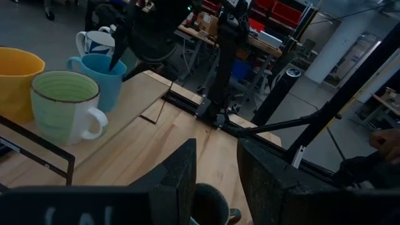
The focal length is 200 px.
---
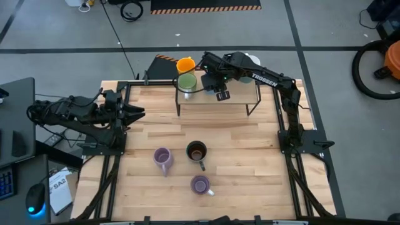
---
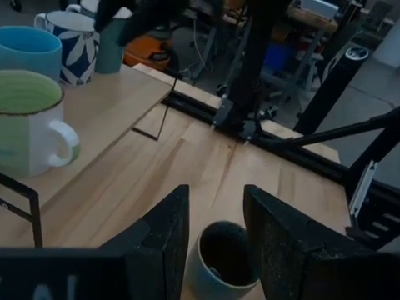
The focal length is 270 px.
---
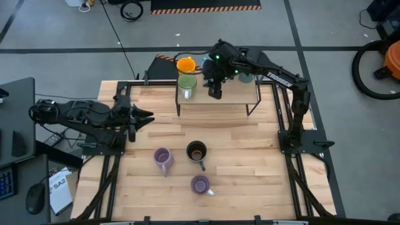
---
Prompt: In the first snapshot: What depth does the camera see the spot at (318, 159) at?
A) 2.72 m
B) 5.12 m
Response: A)

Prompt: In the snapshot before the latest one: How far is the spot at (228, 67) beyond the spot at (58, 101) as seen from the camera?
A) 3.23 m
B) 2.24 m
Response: A)

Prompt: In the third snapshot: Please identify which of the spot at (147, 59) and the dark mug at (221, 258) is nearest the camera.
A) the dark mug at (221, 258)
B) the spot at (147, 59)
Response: A)

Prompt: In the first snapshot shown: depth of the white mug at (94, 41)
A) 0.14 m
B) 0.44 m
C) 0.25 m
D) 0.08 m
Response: B)

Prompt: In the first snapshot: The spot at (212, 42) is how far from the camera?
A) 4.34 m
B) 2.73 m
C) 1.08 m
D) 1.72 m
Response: B)

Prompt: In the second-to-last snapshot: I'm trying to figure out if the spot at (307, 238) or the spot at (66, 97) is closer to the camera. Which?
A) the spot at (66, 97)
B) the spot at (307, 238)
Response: B)

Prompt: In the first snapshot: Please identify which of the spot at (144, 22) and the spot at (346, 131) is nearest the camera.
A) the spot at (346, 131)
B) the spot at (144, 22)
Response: B)

